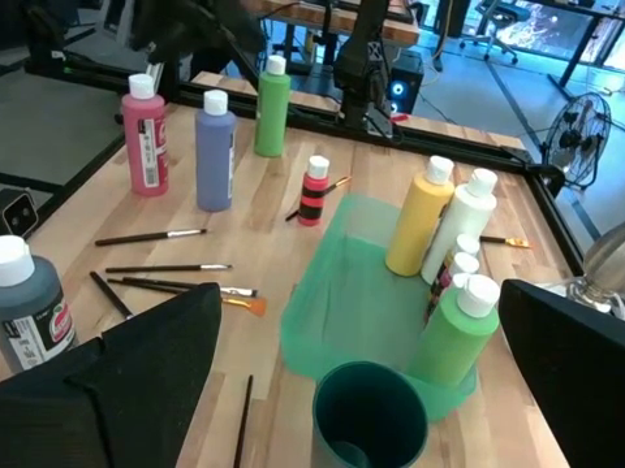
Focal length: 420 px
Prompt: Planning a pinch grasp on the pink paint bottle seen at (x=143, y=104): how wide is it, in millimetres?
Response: 47 mm

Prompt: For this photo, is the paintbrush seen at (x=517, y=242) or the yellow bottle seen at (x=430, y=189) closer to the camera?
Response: The yellow bottle

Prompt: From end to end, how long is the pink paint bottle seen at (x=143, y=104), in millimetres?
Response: 161 mm

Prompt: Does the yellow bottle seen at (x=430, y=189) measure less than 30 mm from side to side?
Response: No

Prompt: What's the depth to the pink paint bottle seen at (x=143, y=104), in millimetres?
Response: 513 mm

